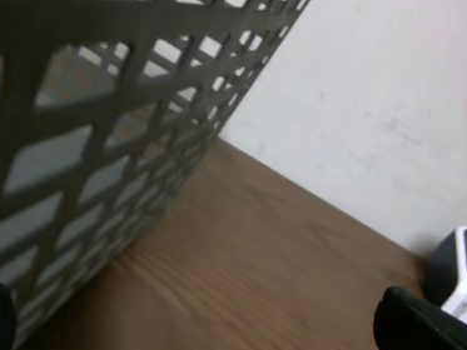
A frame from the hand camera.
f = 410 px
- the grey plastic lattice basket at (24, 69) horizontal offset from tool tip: 2.6 centimetres to the left.
